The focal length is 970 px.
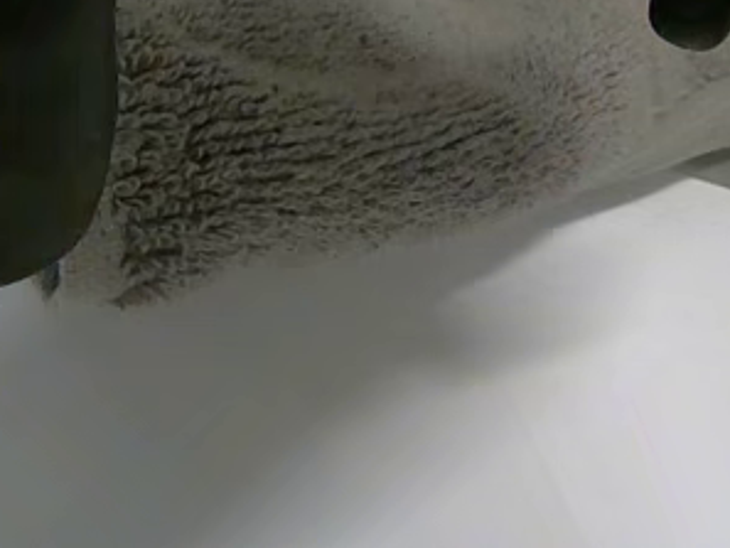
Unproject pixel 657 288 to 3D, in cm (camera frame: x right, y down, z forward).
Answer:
(8.6, 0.4, 27.9)

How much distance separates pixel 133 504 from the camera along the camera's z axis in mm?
169

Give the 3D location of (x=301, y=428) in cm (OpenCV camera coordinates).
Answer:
(-1.2, 2.9, 19.3)

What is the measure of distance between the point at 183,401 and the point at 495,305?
88mm

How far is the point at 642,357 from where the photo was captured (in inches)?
10.23

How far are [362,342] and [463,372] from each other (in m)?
0.027

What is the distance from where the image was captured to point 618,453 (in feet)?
0.774

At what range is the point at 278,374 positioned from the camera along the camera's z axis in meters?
0.197

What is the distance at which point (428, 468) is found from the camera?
204 mm

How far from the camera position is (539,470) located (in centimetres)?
21.9

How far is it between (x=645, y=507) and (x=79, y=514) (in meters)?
0.132

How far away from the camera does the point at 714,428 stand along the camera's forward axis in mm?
261

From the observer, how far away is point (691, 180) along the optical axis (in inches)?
12.54

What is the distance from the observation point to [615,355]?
255mm

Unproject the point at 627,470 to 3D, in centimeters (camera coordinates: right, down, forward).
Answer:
(6.4, 4.7, 23.4)
